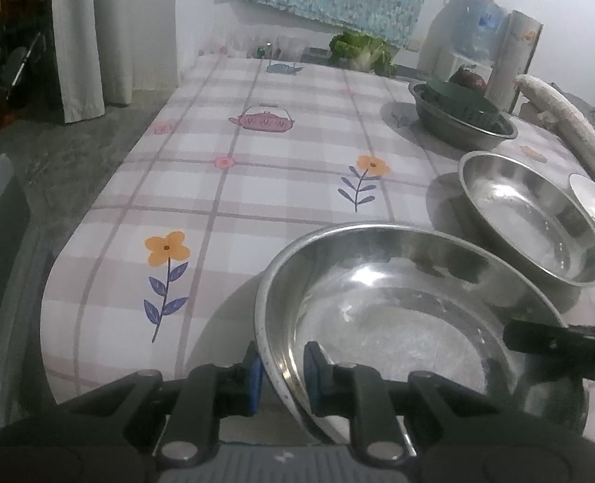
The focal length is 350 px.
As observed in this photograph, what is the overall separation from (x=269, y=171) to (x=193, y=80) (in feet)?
0.927

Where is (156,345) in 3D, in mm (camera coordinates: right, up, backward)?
(-84, -60, -187)

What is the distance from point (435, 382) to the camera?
0.087 m

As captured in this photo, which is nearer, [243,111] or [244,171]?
[244,171]

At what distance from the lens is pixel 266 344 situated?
14.0 cm

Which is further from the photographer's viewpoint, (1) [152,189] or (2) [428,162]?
(2) [428,162]

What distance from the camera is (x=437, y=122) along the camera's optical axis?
41.5 centimetres

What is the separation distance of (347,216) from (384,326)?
11.7 centimetres

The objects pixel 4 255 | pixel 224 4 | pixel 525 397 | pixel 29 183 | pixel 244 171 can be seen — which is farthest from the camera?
pixel 224 4

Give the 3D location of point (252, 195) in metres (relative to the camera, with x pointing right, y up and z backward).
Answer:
(-0.038, 0.039, -0.296)

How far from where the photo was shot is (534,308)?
189 mm

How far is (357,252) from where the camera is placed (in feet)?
0.729

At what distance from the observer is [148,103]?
1515 mm

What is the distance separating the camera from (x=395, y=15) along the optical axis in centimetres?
178.6

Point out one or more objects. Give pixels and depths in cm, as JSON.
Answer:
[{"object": "counter", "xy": [280, 145], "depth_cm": 36.3}]

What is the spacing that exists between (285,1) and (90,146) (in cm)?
143.4

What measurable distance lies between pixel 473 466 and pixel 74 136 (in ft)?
5.495

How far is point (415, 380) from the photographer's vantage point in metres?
0.090
